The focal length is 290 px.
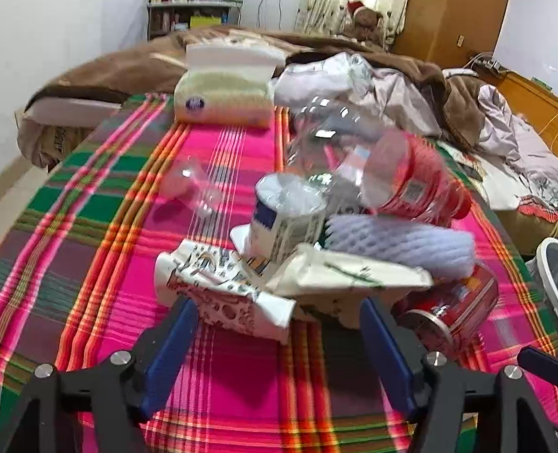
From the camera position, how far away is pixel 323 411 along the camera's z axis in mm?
140

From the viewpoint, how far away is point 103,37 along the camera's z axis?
4.136ft

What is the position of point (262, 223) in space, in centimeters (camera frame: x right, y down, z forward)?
(-1.1, -0.2, 18.9)

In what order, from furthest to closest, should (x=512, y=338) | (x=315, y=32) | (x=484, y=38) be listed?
(x=315, y=32), (x=484, y=38), (x=512, y=338)

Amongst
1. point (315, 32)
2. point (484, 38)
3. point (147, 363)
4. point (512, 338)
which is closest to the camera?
point (147, 363)

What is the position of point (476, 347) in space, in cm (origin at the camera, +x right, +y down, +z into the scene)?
(16.3, 10.0, 18.1)

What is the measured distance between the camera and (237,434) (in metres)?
0.12

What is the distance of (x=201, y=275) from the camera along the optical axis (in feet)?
0.47

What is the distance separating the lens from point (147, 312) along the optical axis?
0.17 m

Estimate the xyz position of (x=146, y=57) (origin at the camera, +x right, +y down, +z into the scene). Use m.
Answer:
(-0.339, -0.437, 0.591)

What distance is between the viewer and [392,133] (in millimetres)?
169

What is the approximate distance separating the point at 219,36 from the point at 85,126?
3.549ft

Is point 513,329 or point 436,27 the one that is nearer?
point 513,329

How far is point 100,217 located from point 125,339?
118 millimetres

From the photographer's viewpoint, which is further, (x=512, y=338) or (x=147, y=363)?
(x=512, y=338)

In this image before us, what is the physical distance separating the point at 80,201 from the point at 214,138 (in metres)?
0.18

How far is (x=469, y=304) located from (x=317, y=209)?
0.12 meters

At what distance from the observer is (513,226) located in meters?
0.66

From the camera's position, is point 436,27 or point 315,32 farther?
point 315,32

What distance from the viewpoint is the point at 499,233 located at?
0.31 m

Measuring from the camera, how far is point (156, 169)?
10.86 inches

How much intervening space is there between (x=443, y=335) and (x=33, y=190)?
1375 mm

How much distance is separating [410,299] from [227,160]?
0.771ft
